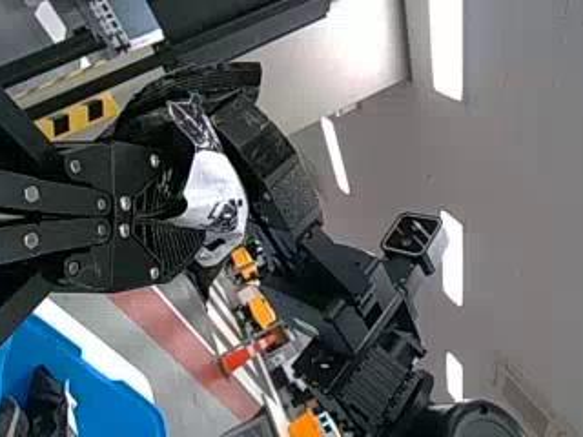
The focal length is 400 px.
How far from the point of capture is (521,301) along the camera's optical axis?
2844 millimetres

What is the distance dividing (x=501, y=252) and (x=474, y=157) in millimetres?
765

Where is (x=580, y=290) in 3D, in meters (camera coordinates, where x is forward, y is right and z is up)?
(2.216, 1.740, -0.436)

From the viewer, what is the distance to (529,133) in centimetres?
205.1

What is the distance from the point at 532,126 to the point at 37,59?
8.325 ft

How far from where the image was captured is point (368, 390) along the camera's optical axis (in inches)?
12.28

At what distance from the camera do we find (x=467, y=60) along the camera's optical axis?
7.361 feet

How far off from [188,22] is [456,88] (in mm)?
1722

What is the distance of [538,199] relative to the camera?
2209mm

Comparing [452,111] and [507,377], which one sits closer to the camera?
[452,111]

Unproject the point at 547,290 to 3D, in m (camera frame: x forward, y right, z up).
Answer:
(2.502, 1.726, -0.487)

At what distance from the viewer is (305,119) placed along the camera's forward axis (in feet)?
8.96

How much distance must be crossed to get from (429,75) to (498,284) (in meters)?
1.74

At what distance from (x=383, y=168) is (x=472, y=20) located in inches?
82.10

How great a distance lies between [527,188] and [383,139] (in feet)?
5.61

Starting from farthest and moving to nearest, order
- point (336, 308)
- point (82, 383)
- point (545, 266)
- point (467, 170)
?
point (467, 170)
point (545, 266)
point (82, 383)
point (336, 308)

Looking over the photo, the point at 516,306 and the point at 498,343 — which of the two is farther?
the point at 498,343

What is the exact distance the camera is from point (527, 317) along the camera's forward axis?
2.87 metres

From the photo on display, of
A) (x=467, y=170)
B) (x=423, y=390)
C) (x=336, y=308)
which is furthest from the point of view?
(x=467, y=170)

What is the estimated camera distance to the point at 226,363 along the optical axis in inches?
189.94

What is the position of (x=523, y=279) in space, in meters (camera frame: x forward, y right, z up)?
(2.702, 1.679, -0.443)

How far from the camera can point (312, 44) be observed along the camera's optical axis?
2479 millimetres

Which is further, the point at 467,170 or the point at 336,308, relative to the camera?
the point at 467,170
